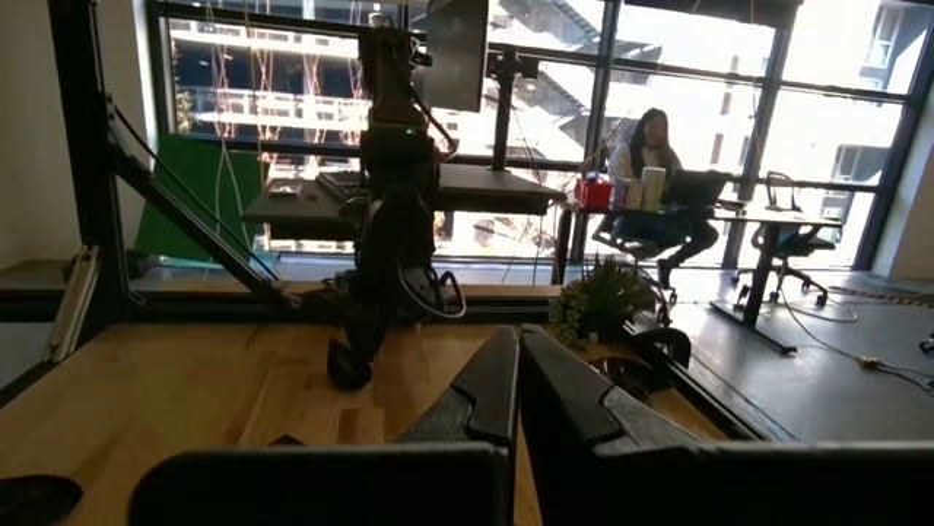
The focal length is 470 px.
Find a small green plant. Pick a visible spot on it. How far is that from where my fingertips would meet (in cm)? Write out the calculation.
Where the fingertips would meet: at (520, 344), depth ~ 10.9 cm
Small green plant: at (610, 294), depth ~ 68.1 cm
Forward = object depth - fingertip depth = 68.1 - 10.9 = 57.2 cm
Right of the fingertips ~ 18.5 cm
Down from the fingertips ~ 2.6 cm
Total distance = sqrt(forward**2 + right**2 + down**2) = sqrt(57.2**2 + 18.5**2 + 2.6**2) = 60.2 cm
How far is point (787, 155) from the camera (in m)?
4.007
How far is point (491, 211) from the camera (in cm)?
119.3
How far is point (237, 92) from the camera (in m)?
3.108
